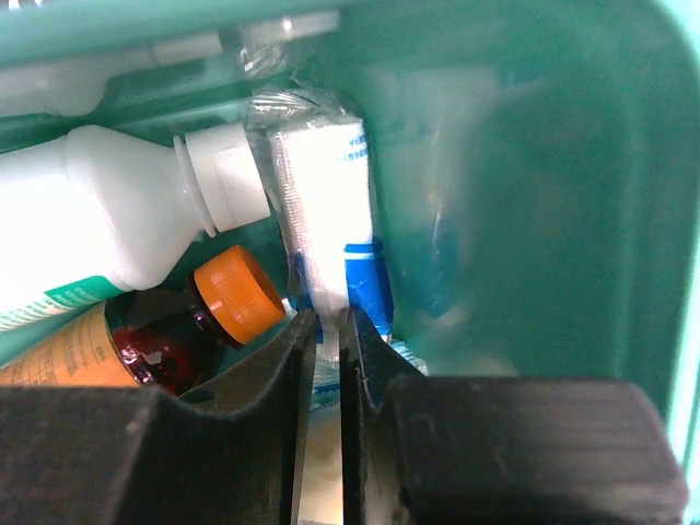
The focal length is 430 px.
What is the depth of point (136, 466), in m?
0.03
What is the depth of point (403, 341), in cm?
16.5
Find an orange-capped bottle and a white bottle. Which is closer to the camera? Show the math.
Orange-capped bottle: at (164, 338), depth ≈ 12.1 cm
White bottle: at (103, 207), depth ≈ 10.0 cm
Depths: 10.0 < 12.1
Answer: white bottle
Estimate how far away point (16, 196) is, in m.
0.10
